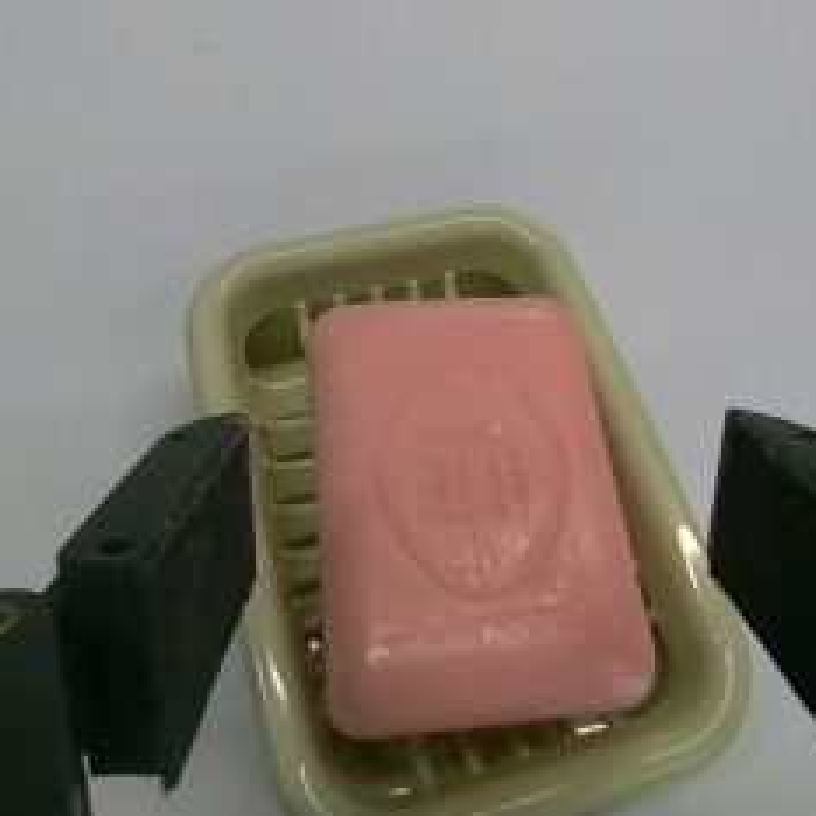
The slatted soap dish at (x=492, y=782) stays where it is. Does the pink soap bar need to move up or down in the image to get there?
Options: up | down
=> down
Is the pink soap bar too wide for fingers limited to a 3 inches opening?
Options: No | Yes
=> No
